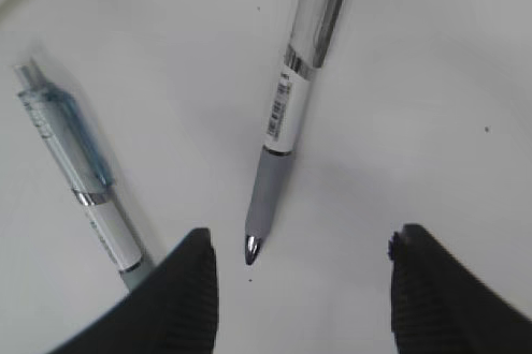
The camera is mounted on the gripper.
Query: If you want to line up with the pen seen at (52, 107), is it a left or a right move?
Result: Left
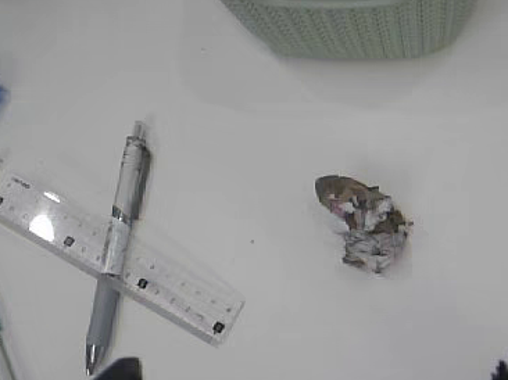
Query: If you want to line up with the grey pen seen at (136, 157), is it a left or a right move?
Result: Left
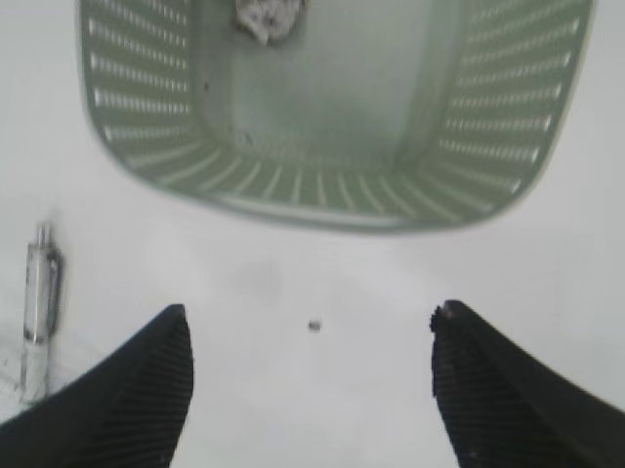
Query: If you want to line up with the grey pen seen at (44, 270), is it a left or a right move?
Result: Left
